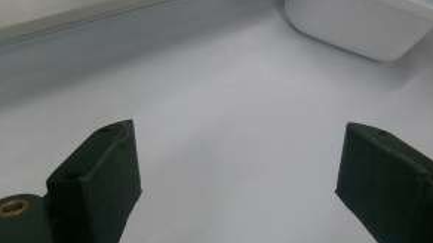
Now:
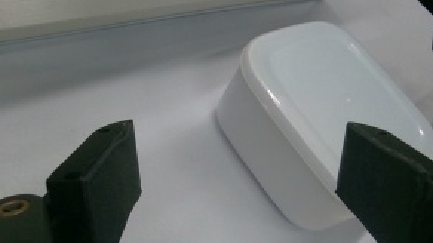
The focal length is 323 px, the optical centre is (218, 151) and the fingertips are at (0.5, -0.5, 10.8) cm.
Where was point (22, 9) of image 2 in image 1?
[12, 8]
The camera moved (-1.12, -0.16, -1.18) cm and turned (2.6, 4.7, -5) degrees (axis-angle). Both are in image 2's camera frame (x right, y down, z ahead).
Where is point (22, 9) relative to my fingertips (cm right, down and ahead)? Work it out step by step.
Same point in image 1: (12, 8)
Lens distortion: small
Without the rotation = (12, 8) rotated by (-2.6, -4.7, 5) degrees = (-9, -1)
Shift in x = -9 − 22 = -31 px
Pixels from centre = -9 − 218 = -227 px
Depth = (focal length × move right − pixels from centre × move ahead) ÷ shift = (323 × (-1.12) − (-227) × (-1.18)) ÷ (-31) = (-361.76 − 267.86) ÷ (-31) = -629.62 ÷ (-31) = 20.3 cm
Right of the camera = (x − centre x) × depth ÷ focal length = (22 − 218) × 20.3 ÷ 323 = -12.3 cm
Down from the camera = (y − centre y) × depth ÷ focal length = (9 − 151) × 20.3 ÷ 323 = -8.9 cm
From the fingertips = (right, down, depth) − fingertips = (-12.3, -8.9, 20.3) − (0.5, -0.5, 10.8) = (-12.8, -8.4, 9.5) cm
Is that point where the fingertips would close? no
